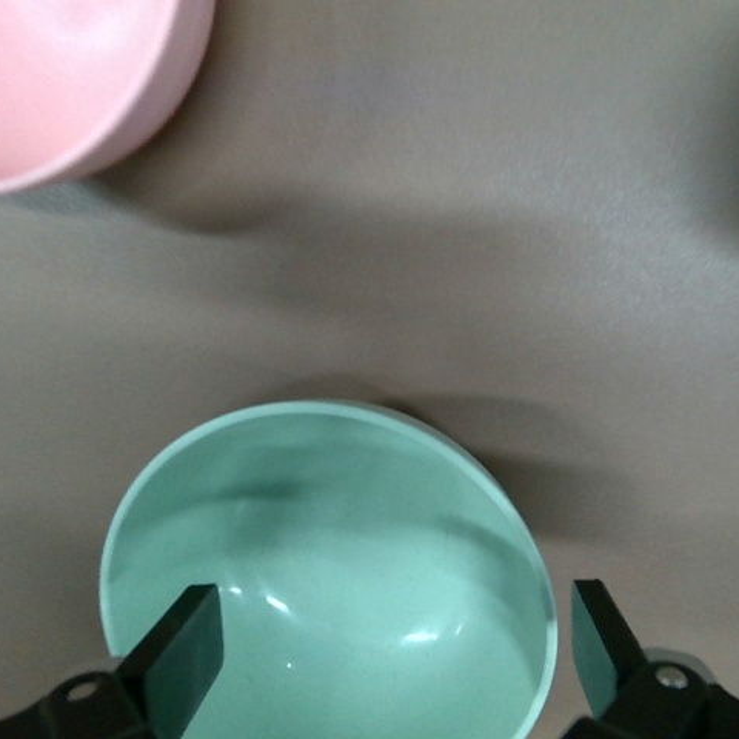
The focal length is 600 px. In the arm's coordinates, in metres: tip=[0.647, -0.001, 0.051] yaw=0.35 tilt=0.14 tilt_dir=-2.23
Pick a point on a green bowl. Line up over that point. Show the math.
Green bowl: at (377, 570)
Going straight down, the gripper lands at: (422, 514)
Gap right in the picture ≈ -0.017 m
Gap up in the picture ≈ -0.023 m
Picture right, in the arm's axes = (cos(yaw), sin(yaw)) = (cos(0.35), sin(0.35)) = (0.939, 0.343)
Picture up, in the arm's axes = (-sin(yaw), cos(yaw)) = (-0.343, 0.939)
Move = gap right × picture right + gap up × picture up = -0.017 × (0.939, 0.343) + (-0.023) × (-0.343, 0.939) = (-0.008, -0.027) m
New position = tip + move = (0.647, -0.001) + (-0.008, -0.027) = (0.639, -0.028) m
Length of the move = √((-0.008)² + (-0.027)²) = 0.028 m
Lined up to begin with (within 0.02 m)? 0.028 ≥ 0.02, so no
